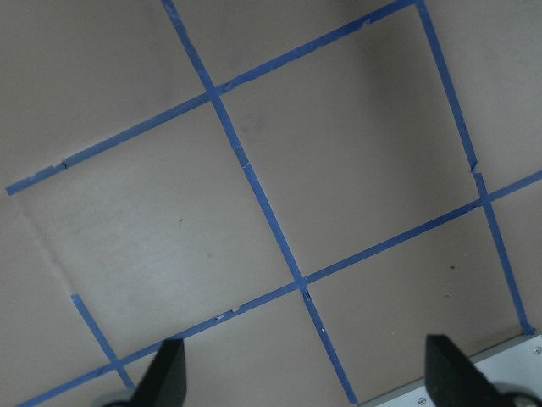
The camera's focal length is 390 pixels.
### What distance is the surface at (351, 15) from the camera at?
16.1 in

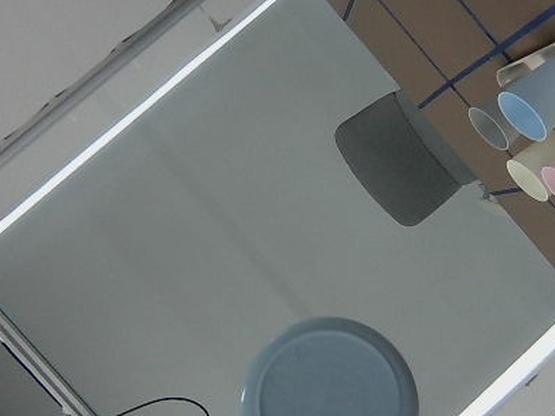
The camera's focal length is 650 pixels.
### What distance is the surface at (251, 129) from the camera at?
89.9 in

